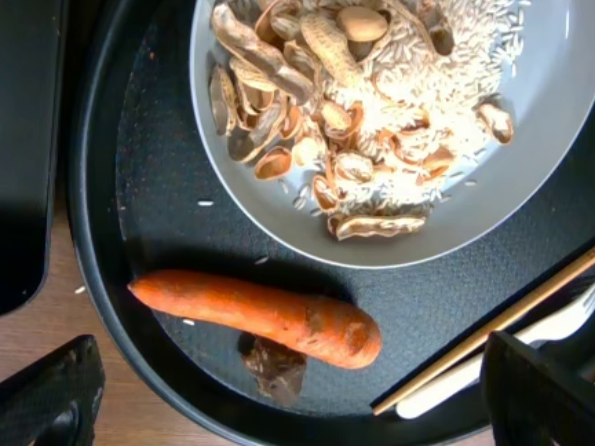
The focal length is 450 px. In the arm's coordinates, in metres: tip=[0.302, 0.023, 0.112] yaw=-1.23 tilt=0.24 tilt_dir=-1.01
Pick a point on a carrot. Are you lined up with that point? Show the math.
Carrot: pixel (317, 324)
Where the gripper would land: (237, 187)
Offset right in the picture ≈ 0.036 m
Offset up in the picture ≈ -0.073 m
Picture right, in the arm's axes = (cos(yaw), sin(yaw)) = (cos(-1.23), sin(-1.23)) = (0.334, -0.942)
Picture up, in the arm's axes = (-sin(yaw), cos(yaw)) = (0.942, 0.334)
Move = offset right · picture right + offset up · picture up = 0.036 · (0.334, -0.942) + (-0.073) · (0.942, 0.334) = (-0.057, -0.058) m
New position = tip + move = (0.302, 0.023) + (-0.057, -0.058) = (0.245, -0.035) m
Length of the move = √((-0.057)² + (-0.058)²) = 0.081 m
Lined up (within 0.02 m)? 0.081 ≥ 0.02, so no
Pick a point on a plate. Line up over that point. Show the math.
Plate: pixel (550, 94)
Where the gripper would land: (237, 187)
Offset right in the picture ≈ 0.154 m
Offset up in the picture ≈ 0.031 m
Picture right, in the arm's axes = (cos(yaw), sin(yaw)) = (cos(-1.23), sin(-1.23)) = (0.334, -0.942)
Picture up, in the arm's axes = (-sin(yaw), cos(yaw)) = (0.942, 0.334)
Move = offset right · picture right + offset up · picture up = 0.154 · (0.334, -0.942) + 0.031 · (0.942, 0.334) = (0.081, -0.135) m
New position = tip + move = (0.302, 0.023) + (0.081, -0.135) = (0.383, -0.112) m
Length of the move = √(0.081² + (-0.135)²) = 0.157 m
Lined up before the move (within 0.02 m)? 0.157 ≥ 0.02, so no
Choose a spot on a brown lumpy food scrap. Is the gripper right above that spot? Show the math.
Brown lumpy food scrap: pixel (274, 362)
Where the gripper would land: (237, 187)
Offset right in the picture ≈ 0.016 m
Offset up in the picture ≈ -0.102 m
Picture right, in the arm's axes = (cos(yaw), sin(yaw)) = (cos(-1.23), sin(-1.23)) = (0.334, -0.942)
Picture up, in the arm's axes = (-sin(yaw), cos(yaw)) = (0.942, 0.334)
Move = offset right · picture right + offset up · picture up = 0.016 · (0.334, -0.942) + (-0.102) · (0.942, 0.334) = (-0.091, -0.049) m
New position = tip + move = (0.302, 0.023) + (-0.091, -0.049) = (0.211, -0.026) m
Length of the move = √((-0.091)² + (-0.049)²) = 0.103 m
Lined up (within 0.02 m)? 0.103 ≥ 0.02, so no
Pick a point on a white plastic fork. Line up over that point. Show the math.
White plastic fork: pixel (565, 321)
Where the gripper would land: (237, 187)
Offset right in the picture ≈ 0.211 m
Offset up in the picture ≈ -0.118 m
Picture right, in the arm's axes = (cos(yaw), sin(yaw)) = (cos(-1.23), sin(-1.23)) = (0.334, -0.942)
Picture up, in the arm's axes = (-sin(yaw), cos(yaw)) = (0.942, 0.334)
Move = offset right · picture right + offset up · picture up = 0.211 · (0.334, -0.942) + (-0.118) · (0.942, 0.334) = (-0.041, -0.238) m
New position = tip + move = (0.302, 0.023) + (-0.041, -0.238) = (0.261, -0.215) m
Length of the move = √((-0.041)² + (-0.238)²) = 0.242 m
Lined up before the move (within 0.02 m)? 0.242 ≥ 0.02, so no
